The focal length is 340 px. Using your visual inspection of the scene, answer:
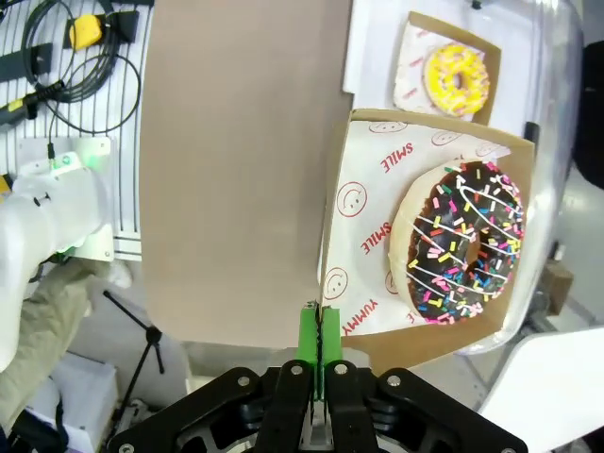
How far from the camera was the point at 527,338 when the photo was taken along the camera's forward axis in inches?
25.18

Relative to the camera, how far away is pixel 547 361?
66.7 centimetres

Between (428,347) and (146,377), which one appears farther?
(146,377)

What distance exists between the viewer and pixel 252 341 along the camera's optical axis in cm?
53.4

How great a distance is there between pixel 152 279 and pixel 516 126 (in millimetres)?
596

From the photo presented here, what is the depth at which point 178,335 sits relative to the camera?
0.519 m

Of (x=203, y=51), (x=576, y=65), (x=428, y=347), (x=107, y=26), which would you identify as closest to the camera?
(x=428, y=347)

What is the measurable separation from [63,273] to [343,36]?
4.129ft

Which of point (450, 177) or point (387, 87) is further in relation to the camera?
point (387, 87)

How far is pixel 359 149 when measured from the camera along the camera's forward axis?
0.535 feet

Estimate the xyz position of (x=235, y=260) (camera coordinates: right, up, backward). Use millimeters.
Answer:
(-96, -37, -479)

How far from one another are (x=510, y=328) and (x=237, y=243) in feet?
1.247

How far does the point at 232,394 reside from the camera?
101mm

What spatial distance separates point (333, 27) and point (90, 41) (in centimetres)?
40.9

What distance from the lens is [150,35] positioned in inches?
14.06

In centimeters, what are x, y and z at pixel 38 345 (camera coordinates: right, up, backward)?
(-80.3, -33.7, -77.6)

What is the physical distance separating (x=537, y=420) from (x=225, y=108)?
3.905 ft

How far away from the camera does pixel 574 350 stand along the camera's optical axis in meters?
0.667

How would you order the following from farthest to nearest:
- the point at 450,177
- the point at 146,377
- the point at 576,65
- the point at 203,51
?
the point at 146,377
the point at 203,51
the point at 576,65
the point at 450,177

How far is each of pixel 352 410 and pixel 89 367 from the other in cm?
201.5

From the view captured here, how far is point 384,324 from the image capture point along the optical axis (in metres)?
0.200

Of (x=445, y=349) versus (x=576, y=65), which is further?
(x=576, y=65)

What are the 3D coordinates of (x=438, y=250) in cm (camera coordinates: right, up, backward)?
(6.8, -0.8, -16.2)
